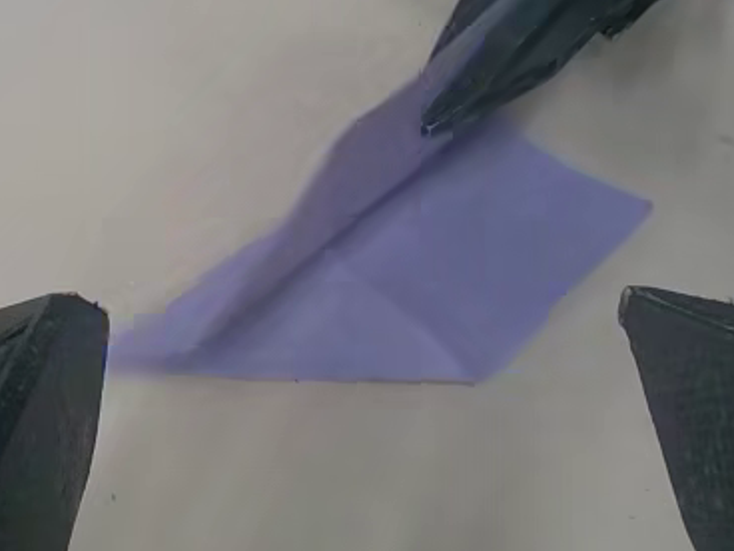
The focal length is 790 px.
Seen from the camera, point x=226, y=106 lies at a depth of 26.1 centimetres.
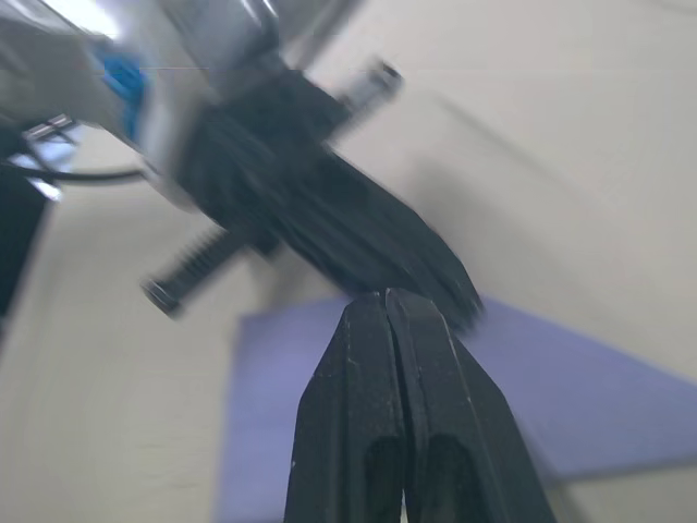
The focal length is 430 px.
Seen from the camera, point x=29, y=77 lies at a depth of 15.7 centimetres.
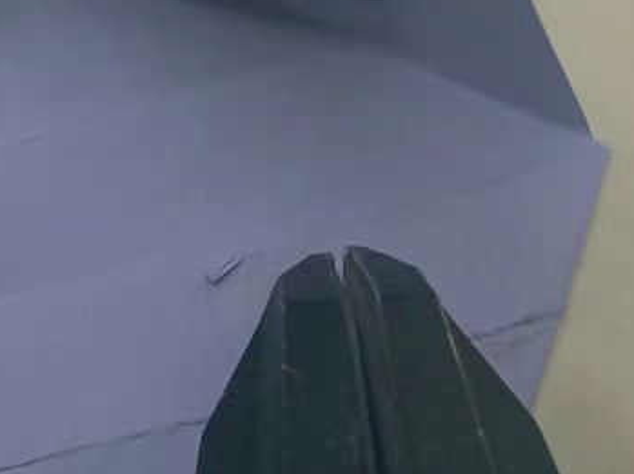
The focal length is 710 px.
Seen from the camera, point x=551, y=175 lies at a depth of 12.2 centimetres.
